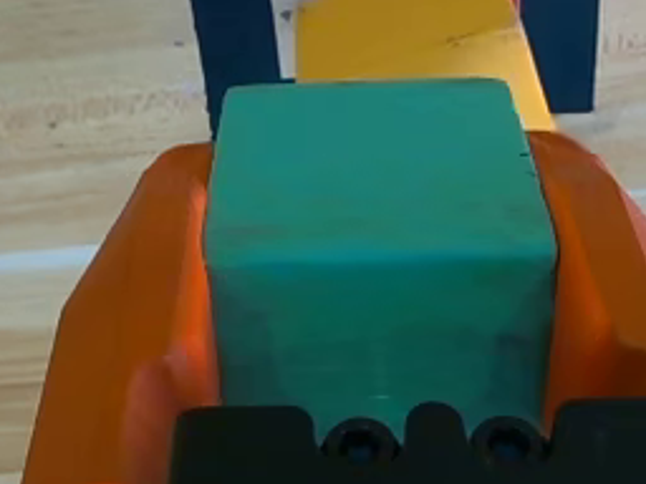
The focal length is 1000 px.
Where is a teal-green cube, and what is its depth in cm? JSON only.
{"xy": [377, 220], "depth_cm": 11.5}
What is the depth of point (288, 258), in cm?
11.2
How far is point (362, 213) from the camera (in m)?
0.116
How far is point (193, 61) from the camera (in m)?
0.255
